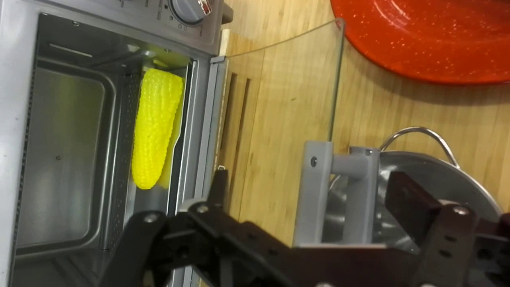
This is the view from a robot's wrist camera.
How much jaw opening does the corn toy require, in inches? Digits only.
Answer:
1.9
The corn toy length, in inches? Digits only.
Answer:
6.2
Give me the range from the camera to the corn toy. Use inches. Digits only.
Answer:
14.4
